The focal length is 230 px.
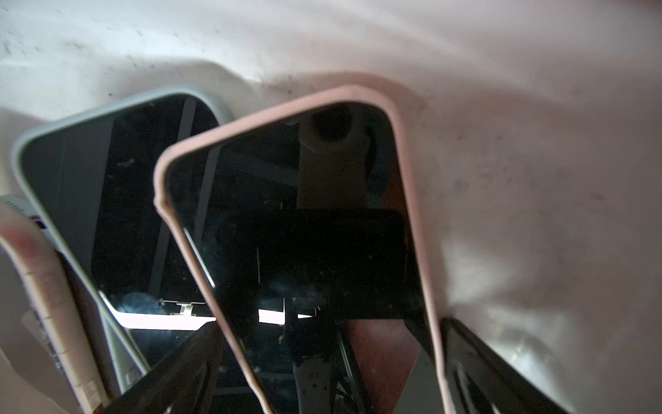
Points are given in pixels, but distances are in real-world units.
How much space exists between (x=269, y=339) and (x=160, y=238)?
0.055 m

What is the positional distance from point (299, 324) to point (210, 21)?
9.5 cm

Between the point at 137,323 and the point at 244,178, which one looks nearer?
the point at 244,178

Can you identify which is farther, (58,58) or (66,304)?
(66,304)

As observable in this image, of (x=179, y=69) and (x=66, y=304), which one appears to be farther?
(x=66, y=304)

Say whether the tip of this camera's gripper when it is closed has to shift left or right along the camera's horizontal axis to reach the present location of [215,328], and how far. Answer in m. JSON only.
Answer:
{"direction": "left", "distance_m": 0.044}

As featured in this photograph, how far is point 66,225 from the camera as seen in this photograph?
8.6 centimetres

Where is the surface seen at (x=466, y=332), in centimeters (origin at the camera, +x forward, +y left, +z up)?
(8.3, -5.0, -4.3)

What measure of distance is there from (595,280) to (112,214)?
0.548 ft

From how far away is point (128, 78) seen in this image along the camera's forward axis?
0.271 feet

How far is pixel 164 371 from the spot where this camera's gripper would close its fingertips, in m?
0.056

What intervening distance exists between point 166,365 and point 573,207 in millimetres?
129

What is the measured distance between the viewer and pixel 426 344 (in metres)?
0.088

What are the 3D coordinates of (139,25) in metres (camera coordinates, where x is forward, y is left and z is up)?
(0.070, 0.057, 0.051)

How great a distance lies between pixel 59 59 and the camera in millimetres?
85

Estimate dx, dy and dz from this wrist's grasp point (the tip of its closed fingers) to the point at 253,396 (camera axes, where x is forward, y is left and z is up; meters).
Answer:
(0.012, 0.035, -0.032)

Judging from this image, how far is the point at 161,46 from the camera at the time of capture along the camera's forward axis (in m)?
0.074

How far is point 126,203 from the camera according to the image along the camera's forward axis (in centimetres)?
8.4

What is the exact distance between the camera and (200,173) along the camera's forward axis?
0.075 m

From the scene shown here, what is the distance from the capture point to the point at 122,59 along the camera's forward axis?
8.0 centimetres

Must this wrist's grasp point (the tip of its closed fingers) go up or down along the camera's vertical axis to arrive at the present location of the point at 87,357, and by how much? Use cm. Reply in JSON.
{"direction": "down", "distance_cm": 2.6}

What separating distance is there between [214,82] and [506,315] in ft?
0.418

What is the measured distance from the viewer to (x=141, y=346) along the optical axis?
10.6 cm

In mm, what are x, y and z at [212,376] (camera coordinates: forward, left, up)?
(90, 45, -63)

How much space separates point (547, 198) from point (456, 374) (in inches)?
2.48
